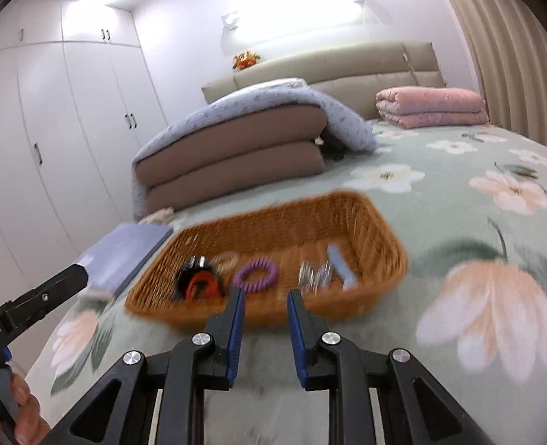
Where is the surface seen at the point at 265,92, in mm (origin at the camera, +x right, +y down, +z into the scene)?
(-19, -369, 582)

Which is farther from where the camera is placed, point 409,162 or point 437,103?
point 437,103

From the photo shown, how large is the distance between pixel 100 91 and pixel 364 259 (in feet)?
6.19

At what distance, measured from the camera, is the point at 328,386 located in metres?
0.06

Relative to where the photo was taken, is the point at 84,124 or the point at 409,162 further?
the point at 84,124

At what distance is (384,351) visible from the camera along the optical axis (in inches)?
6.09

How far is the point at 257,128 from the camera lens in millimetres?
613

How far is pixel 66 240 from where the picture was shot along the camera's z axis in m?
0.85

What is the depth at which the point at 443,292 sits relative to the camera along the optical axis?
0.590ft

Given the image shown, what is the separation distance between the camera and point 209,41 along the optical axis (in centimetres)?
149.5

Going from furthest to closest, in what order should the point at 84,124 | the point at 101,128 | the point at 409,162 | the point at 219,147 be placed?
the point at 101,128 → the point at 84,124 → the point at 219,147 → the point at 409,162

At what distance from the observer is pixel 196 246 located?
35.1 centimetres

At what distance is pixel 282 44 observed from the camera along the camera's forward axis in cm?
145.5

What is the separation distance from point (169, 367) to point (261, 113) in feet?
2.15

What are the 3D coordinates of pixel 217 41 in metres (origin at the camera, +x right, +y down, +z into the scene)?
(-0.454, -1.558, 1.490)

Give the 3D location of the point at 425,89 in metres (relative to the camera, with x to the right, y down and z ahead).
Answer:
(0.797, -0.703, 0.864)

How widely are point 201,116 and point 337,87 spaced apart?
1215 mm

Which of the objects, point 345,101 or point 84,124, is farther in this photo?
point 345,101

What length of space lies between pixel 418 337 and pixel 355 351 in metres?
0.14

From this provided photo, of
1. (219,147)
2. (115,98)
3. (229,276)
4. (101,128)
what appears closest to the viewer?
(229,276)

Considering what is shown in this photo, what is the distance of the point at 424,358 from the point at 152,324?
319 mm

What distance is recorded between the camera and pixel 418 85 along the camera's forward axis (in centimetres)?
125.1

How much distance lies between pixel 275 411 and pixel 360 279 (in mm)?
156
